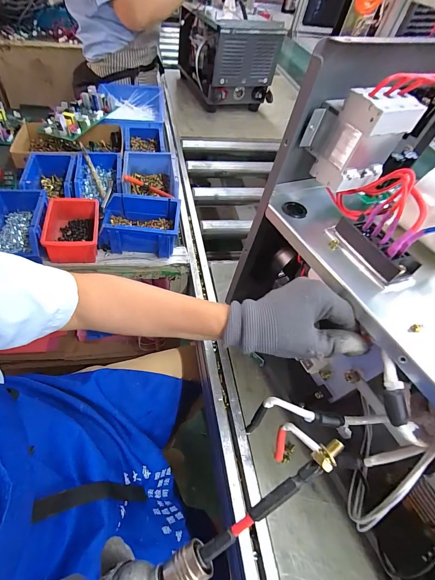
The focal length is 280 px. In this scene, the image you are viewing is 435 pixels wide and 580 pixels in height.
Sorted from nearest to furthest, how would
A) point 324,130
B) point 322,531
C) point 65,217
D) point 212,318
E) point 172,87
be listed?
point 212,318 → point 324,130 → point 322,531 → point 65,217 → point 172,87

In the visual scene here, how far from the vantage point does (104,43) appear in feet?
3.226

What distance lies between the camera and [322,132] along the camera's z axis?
0.326m

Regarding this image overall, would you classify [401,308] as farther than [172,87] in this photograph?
No

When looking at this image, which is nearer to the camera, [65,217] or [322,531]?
[322,531]

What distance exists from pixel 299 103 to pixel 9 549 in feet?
1.769

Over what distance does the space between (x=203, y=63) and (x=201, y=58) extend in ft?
0.060

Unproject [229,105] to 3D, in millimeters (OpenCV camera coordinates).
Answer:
(25, -703, 1179)

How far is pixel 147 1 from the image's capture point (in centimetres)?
88.5

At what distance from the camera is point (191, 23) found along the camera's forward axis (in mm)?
1148

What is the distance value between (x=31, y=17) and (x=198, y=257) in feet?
5.935

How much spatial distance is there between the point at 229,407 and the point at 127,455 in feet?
0.676

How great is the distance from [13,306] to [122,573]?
8.74 inches

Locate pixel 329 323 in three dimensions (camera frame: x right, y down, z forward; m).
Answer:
(0.104, 0.036, 0.292)

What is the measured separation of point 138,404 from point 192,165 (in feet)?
2.464

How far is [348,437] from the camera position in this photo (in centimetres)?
39.5

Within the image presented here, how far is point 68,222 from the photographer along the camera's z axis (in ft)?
1.909

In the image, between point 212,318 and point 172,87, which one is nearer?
point 212,318

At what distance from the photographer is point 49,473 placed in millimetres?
334

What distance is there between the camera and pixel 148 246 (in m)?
0.587

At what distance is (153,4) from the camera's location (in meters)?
0.891

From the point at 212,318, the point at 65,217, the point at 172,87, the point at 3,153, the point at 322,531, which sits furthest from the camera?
the point at 172,87

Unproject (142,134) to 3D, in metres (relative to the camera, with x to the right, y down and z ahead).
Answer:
(-0.221, -0.425, 0.802)
